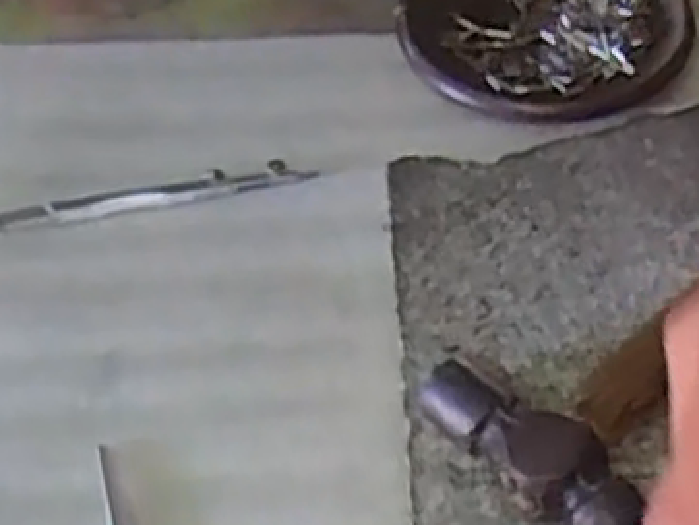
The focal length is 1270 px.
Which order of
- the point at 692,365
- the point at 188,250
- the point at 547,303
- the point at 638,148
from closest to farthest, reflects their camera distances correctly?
the point at 692,365, the point at 547,303, the point at 638,148, the point at 188,250

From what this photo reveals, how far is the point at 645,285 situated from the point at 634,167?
0.155 feet

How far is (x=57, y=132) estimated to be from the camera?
19.35 inches

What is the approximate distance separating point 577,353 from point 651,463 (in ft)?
0.124

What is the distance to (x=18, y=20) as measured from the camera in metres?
0.535

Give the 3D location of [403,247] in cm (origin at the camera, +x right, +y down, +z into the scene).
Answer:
(1.6, -0.5, 37.4)

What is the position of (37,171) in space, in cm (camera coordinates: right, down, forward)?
(-10.9, -3.3, 48.3)

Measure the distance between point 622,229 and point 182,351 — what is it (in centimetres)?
15.0

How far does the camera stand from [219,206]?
1.527 ft

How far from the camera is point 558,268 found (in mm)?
363

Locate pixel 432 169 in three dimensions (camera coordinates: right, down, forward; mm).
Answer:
(26, -29, 392)

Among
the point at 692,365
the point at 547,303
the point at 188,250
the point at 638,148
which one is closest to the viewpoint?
the point at 692,365

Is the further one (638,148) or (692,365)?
(638,148)

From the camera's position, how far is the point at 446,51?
19.46 inches

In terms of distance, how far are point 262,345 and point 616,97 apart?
15.9 centimetres

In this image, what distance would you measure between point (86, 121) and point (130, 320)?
0.092m

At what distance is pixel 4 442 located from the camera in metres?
0.413

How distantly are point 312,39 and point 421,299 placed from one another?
182mm

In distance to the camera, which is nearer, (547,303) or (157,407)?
(547,303)

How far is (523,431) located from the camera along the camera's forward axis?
12.06 inches

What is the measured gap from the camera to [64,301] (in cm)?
44.8

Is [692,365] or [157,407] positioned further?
[157,407]

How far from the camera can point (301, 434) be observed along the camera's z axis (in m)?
0.405
